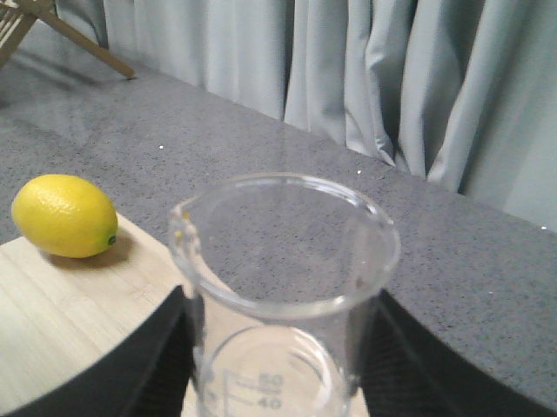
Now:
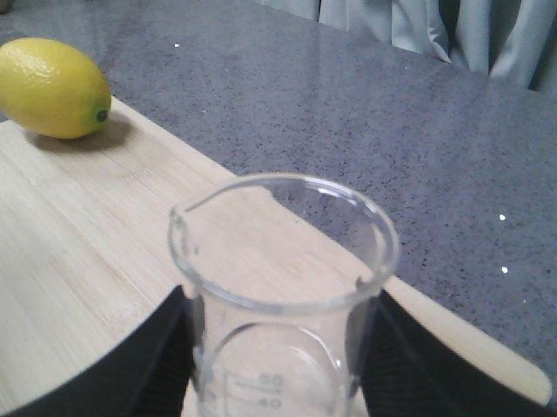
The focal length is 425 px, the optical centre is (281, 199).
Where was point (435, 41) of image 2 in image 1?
[382, 149]
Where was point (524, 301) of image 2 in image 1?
hidden
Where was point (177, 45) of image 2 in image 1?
[161, 147]
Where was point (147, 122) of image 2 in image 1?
[143, 234]
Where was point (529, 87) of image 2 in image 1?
[458, 191]
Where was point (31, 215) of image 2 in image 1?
[57, 336]
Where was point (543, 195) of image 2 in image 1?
[467, 298]
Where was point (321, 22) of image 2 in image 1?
[286, 122]
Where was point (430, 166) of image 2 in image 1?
hidden
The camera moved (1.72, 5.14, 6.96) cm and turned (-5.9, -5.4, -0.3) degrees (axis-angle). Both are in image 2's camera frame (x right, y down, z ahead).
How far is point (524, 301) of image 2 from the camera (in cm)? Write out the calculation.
Same point in image 1: hidden, so can't triangulate
Depth ~ 22.5 cm
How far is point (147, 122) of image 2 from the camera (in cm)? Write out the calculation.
Same point in image 1: (143, 234)
Lens distortion: small
Without the rotation = (143, 234) rotated by (5.9, 5.4, 0.3) degrees = (186, 189)
Parallax in y = 189 - 122 = 67 px
Pixels from centre = 189 - 199 = -10 px
Depth = (focal length * move down - pixels from centre * move ahead) / parallax = (425 * 5.14 - (-10) * 6.96) / 67 = (2184.5 - (-69.6)) / 67 = 2254.1 / 67 = 33.6 cm
